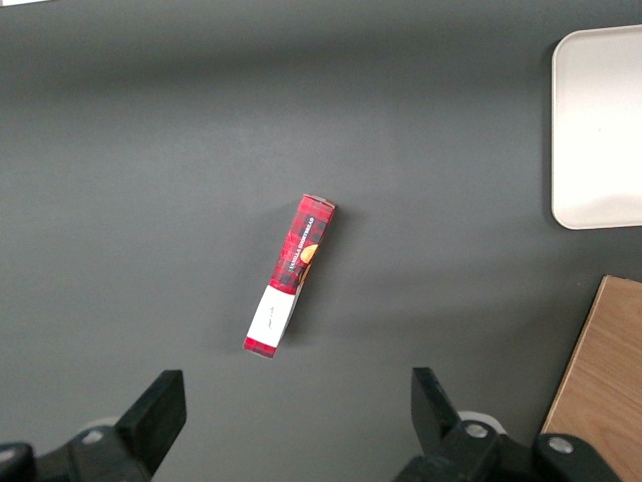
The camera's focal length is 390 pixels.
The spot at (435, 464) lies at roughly 84 millimeters from the camera.
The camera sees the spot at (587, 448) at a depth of 91 millimeters.
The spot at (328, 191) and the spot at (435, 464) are 481 millimeters apart.
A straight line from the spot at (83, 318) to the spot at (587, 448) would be 650 millimeters long.
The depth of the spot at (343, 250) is 560 millimeters.
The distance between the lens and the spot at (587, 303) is 558 millimeters.
